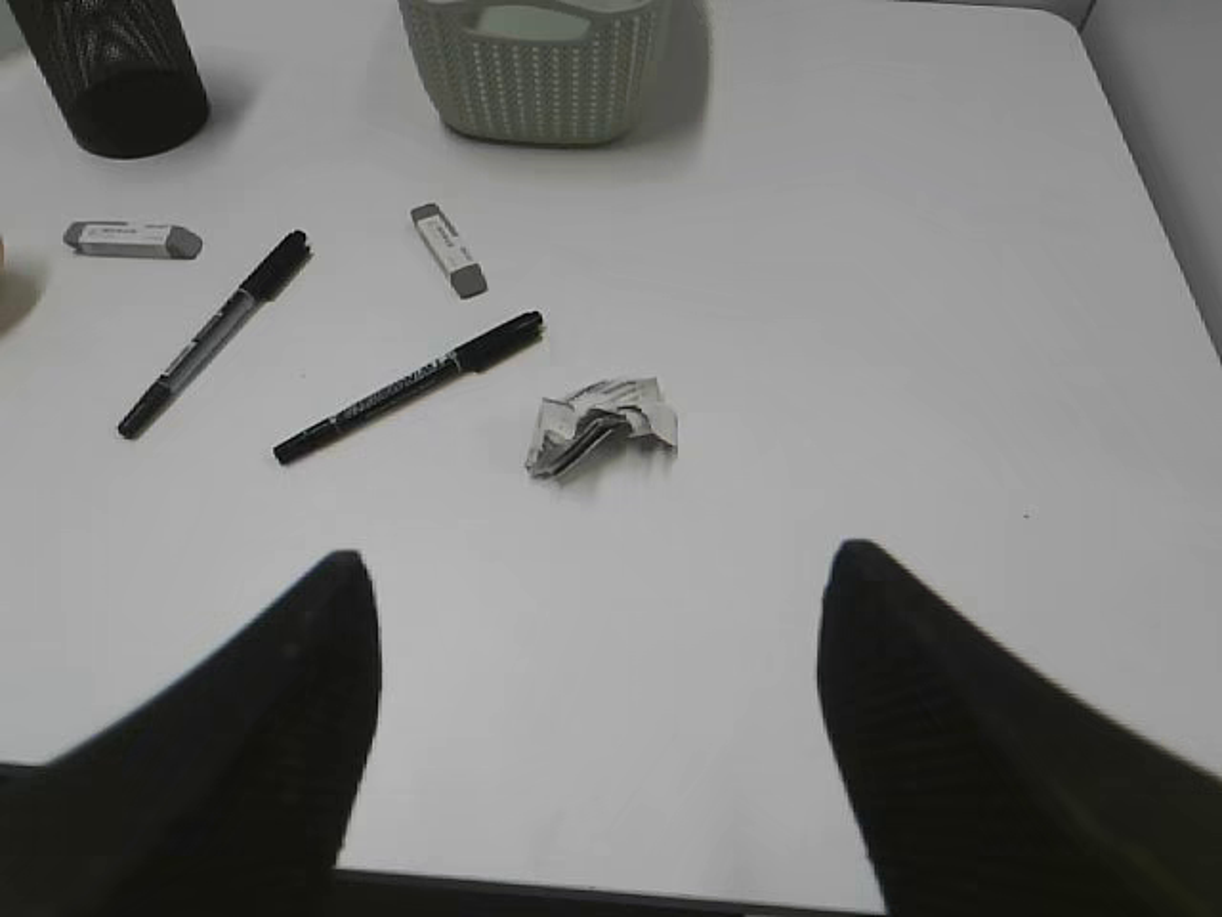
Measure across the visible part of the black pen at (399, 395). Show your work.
Actual span ≈ 13.6 cm
Edges: (277, 459), (541, 322)
Apparent span = sqrt((541 - 277)^2 + (459 - 322)^2) = 297 px
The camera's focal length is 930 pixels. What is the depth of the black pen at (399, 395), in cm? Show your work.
Distance from the camera = focal length * actual span / apparent span = 930 * 13.6 / 297 = 42.6 cm
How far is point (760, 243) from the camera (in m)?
0.507
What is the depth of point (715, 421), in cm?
43.1
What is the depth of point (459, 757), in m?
0.335
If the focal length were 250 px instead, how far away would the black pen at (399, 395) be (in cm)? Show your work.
Distance from the camera = focal length * actual span / apparent span = 250 * 13.6 / 297 = 11.4 cm
